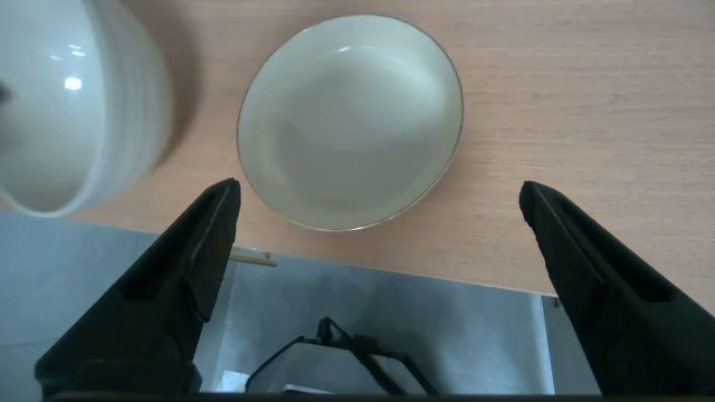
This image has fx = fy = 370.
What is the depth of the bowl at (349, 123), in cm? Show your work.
Physical span ≈ 14.7 cm
Edge pixels: (238, 123), (461, 123)
Span in the image = 461 - 238 = 223 px
Depth = focal length · physical span / span in the image = 370 · 14.7 / 223 = 24.4 cm
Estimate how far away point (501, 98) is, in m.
0.239
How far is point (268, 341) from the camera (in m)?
1.039
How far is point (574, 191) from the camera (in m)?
0.215
